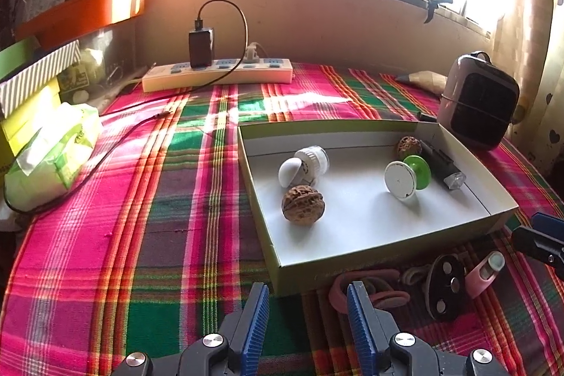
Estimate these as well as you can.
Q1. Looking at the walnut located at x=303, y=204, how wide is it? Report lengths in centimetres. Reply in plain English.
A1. Measured across, the walnut located at x=303, y=204 comes to 3.0 cm.

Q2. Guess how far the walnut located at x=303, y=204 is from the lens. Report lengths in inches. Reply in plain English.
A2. The estimated depth of the walnut located at x=303, y=204 from the camera is 7.1 in.

